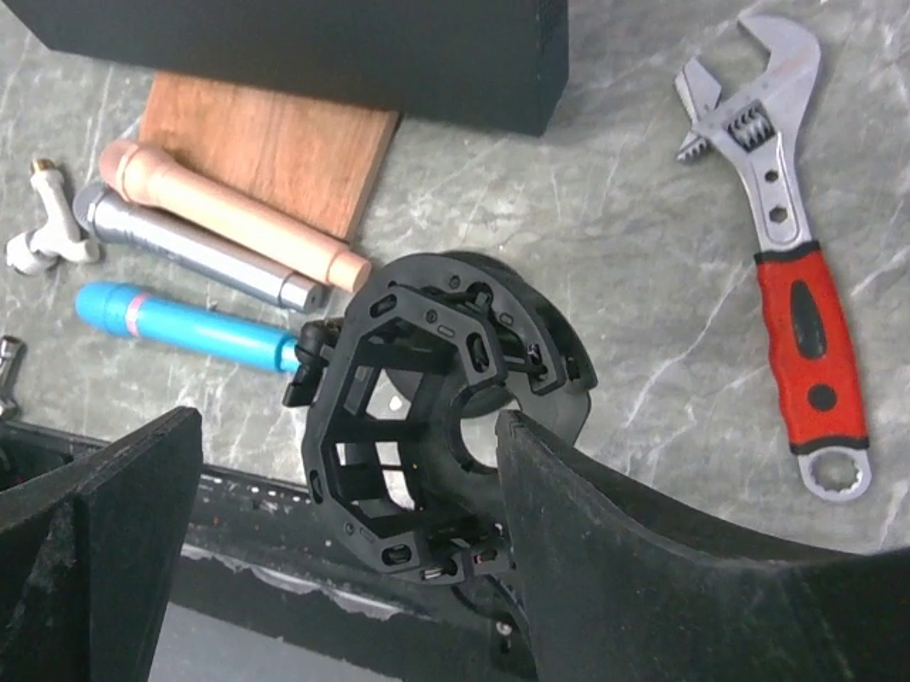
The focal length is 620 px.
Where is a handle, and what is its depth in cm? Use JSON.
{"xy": [812, 361], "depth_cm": 31.2}
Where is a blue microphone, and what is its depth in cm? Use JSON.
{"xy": [121, 309], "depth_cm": 49.3}
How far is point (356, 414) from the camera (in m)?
0.201
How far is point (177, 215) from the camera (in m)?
0.491
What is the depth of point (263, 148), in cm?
46.0
